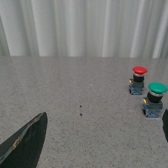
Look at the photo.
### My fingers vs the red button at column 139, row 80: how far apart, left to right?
Right 0.126 m

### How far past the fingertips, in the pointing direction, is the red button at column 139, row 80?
Approximately 0.259 m

